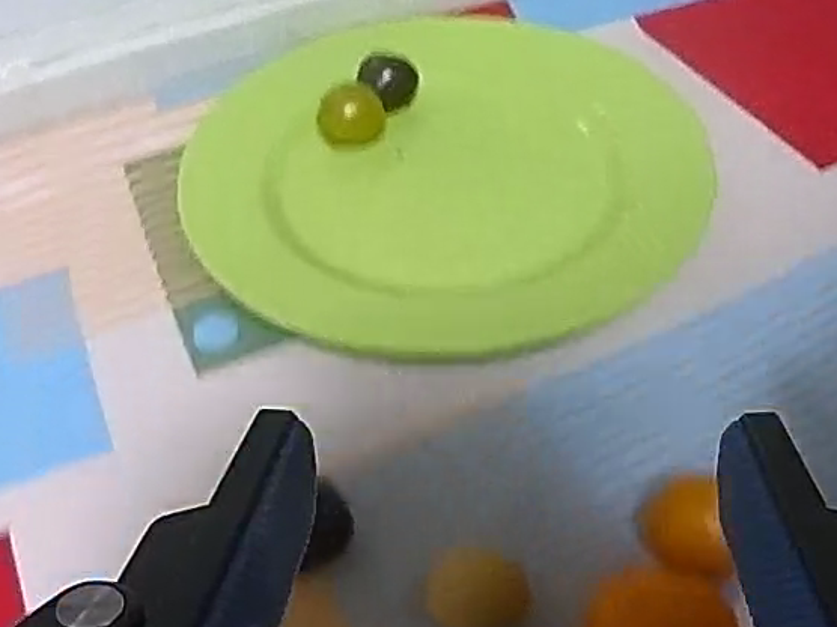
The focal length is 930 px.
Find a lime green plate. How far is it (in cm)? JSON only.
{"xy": [539, 190], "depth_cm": 38.3}
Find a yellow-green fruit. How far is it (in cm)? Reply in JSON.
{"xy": [480, 597], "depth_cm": 22.8}
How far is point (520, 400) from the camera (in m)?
0.305
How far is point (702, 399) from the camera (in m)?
0.305
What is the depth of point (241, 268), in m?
0.327
